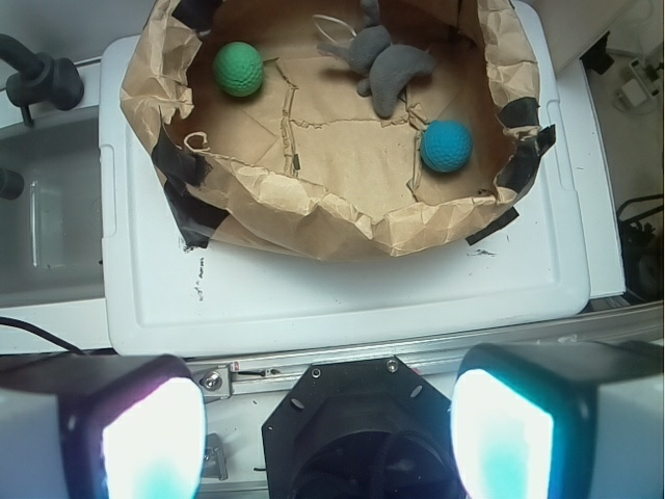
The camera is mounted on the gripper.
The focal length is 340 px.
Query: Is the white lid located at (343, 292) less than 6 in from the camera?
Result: no
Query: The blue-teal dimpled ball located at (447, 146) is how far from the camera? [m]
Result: about 0.262 m
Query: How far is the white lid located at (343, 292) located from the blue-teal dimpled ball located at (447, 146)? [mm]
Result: about 141 mm
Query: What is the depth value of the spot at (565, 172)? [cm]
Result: about 28.8 cm
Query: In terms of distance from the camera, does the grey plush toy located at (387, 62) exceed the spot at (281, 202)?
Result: yes
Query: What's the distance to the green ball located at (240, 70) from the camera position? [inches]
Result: about 10.3 in
